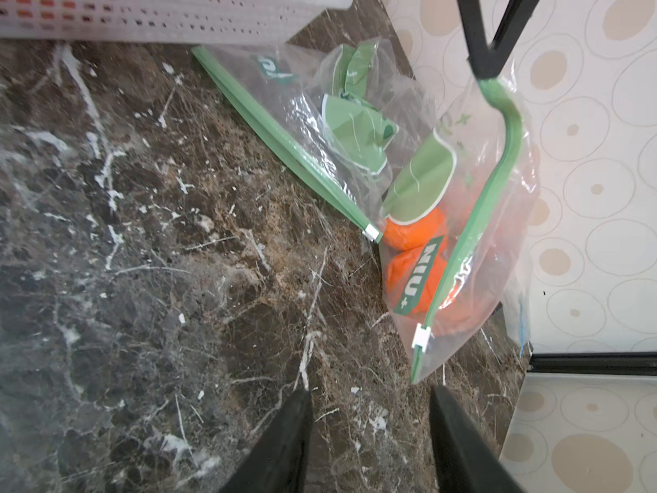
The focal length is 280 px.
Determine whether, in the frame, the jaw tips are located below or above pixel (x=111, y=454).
Above

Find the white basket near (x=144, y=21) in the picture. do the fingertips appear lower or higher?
Lower

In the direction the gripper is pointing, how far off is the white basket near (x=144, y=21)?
8.5 inches

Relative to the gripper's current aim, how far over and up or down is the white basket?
Left: 7.4 inches and up: 5.5 inches

